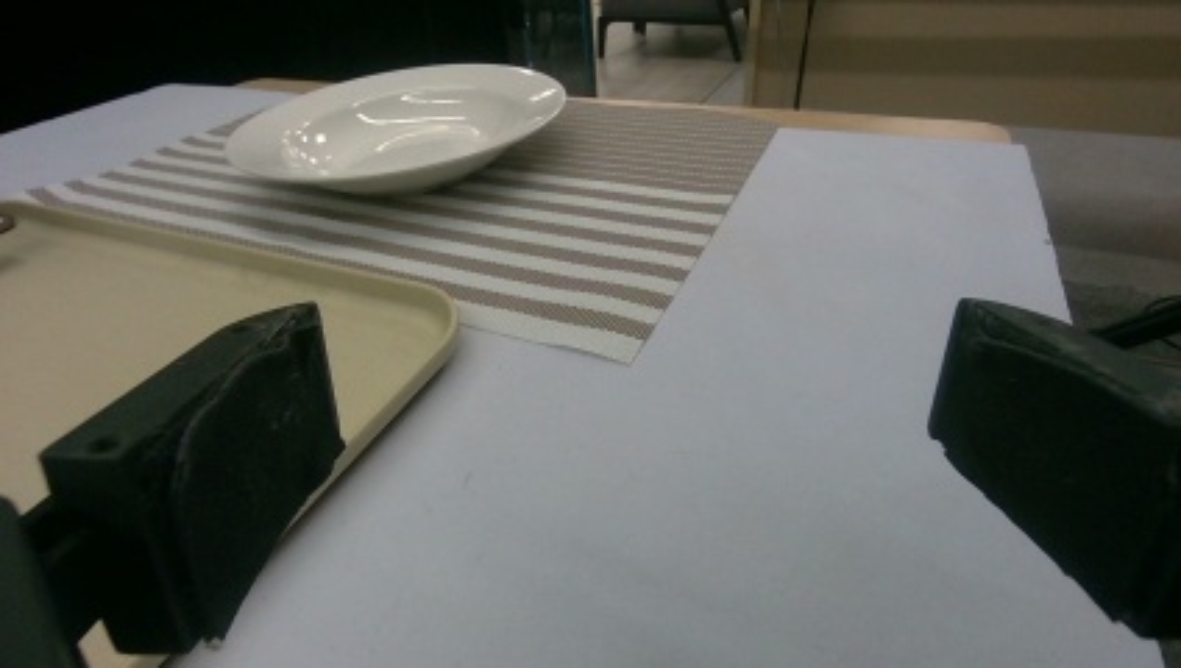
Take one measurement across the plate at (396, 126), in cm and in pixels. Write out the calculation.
Physical span ≈ 19.9 cm
Edges: (228, 156), (564, 108)
Span in pixels = √((564 − 228)² + (156 − 108)²) = 339 px
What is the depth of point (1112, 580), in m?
0.06
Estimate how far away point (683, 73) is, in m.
3.10
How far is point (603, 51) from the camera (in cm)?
354.3
